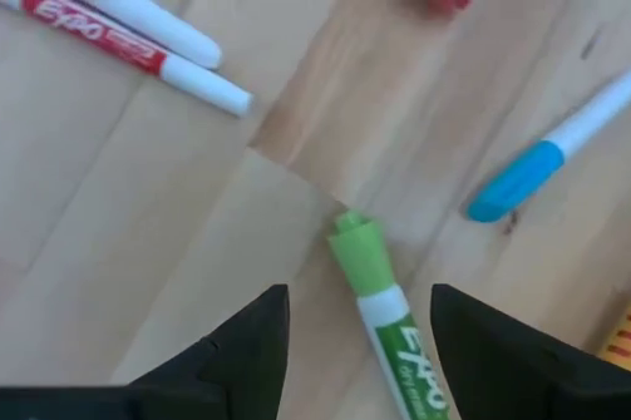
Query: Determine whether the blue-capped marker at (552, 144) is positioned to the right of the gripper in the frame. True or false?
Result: True.
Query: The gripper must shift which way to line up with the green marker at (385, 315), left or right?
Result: Compared with the jaws, the green marker at (385, 315) is off to the right.
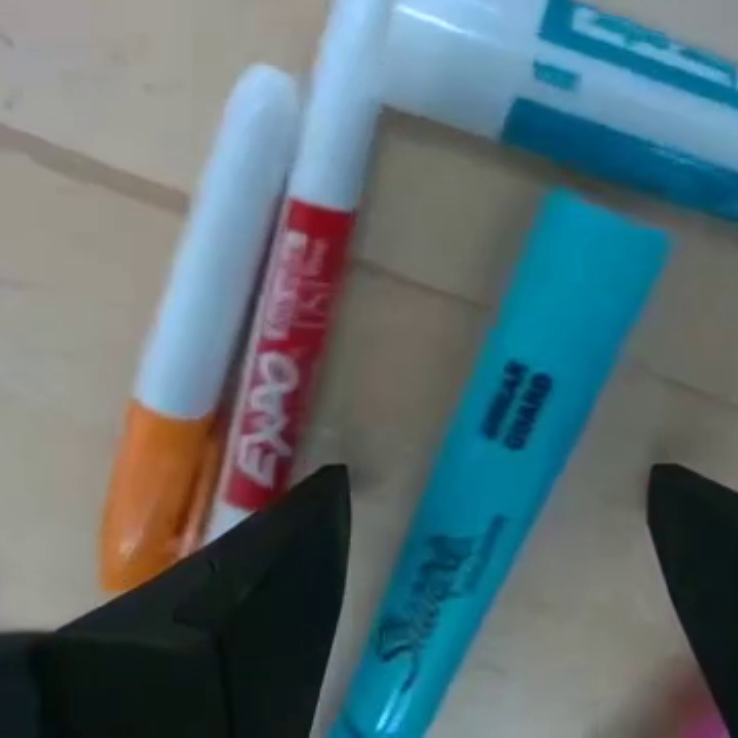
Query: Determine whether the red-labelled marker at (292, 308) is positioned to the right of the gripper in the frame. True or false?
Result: False.
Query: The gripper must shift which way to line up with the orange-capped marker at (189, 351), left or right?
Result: Compared with the jaws, the orange-capped marker at (189, 351) is off to the left.
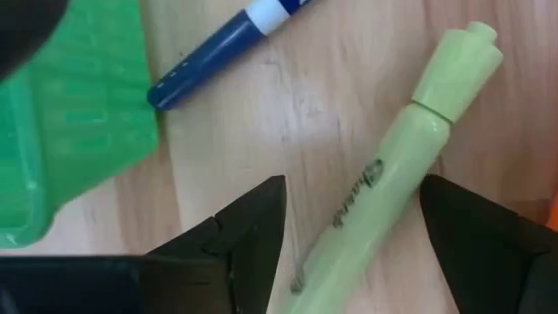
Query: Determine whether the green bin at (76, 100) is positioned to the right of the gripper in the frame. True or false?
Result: False.
